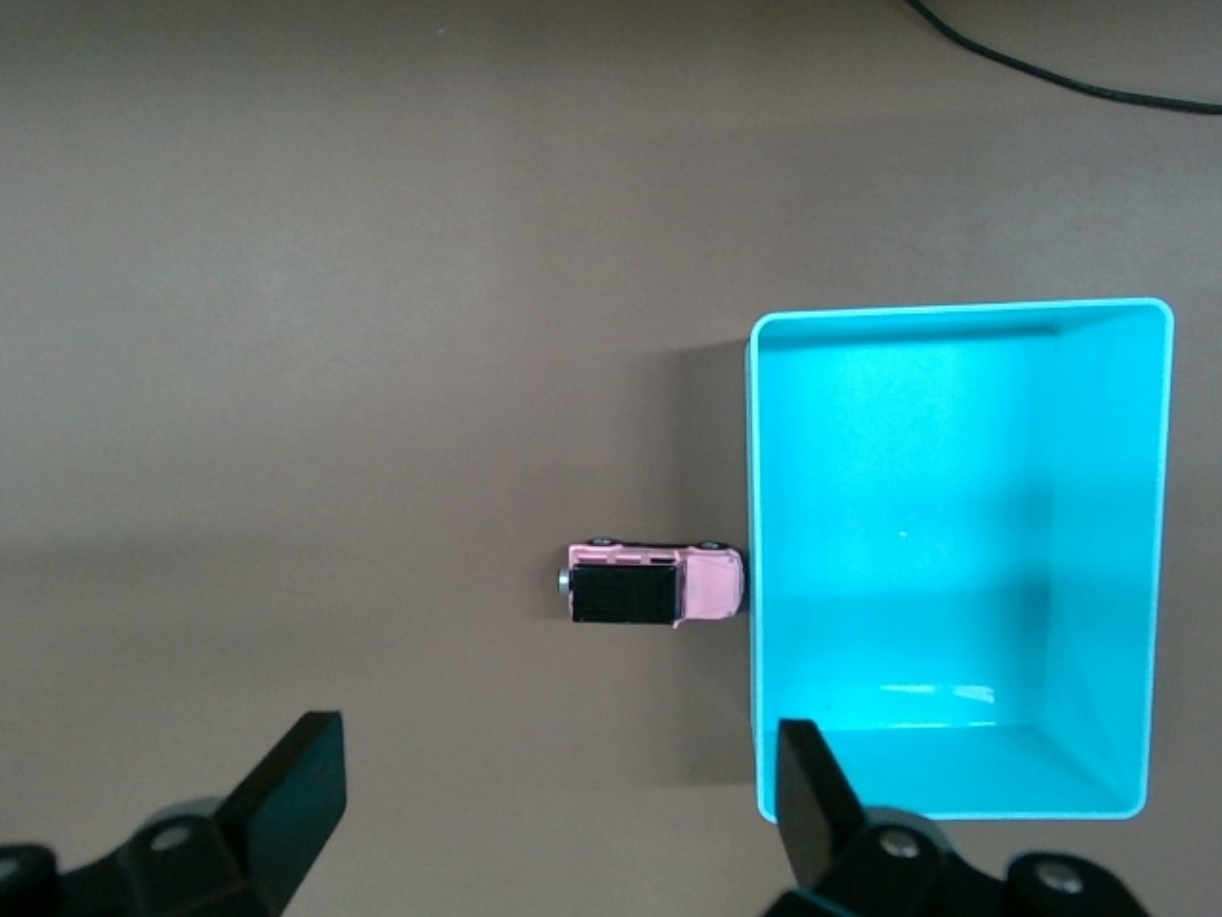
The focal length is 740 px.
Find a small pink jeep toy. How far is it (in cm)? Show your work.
Location: (613, 581)
Edge pixels: (650, 621), (651, 544)
Apparent span = √((651 - 650)² + (621 - 544)²) = 77 px
Physical span ≈ 5.3 cm
Distance = focal length × physical span / apparent span = 740 × 5.3 / 77 = 50.9 cm
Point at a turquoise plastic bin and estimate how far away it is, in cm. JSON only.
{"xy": [961, 459], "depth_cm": 53.2}
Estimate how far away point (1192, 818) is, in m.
0.56
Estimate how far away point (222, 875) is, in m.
0.10
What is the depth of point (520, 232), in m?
0.52
